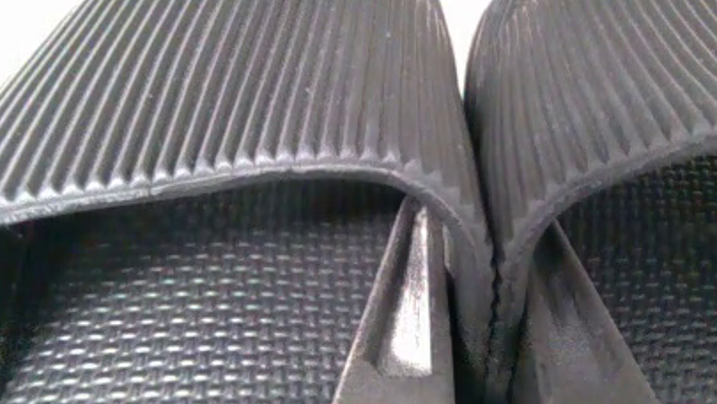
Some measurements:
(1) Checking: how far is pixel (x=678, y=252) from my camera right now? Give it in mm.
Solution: Depth: 114mm.
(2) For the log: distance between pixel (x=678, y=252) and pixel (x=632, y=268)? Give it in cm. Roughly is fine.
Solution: Best guess: 1cm.
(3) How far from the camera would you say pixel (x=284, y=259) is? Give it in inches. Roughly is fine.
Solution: Looks like 5in.
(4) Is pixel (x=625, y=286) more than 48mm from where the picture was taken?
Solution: Yes
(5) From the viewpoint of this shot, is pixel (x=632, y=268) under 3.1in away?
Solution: No
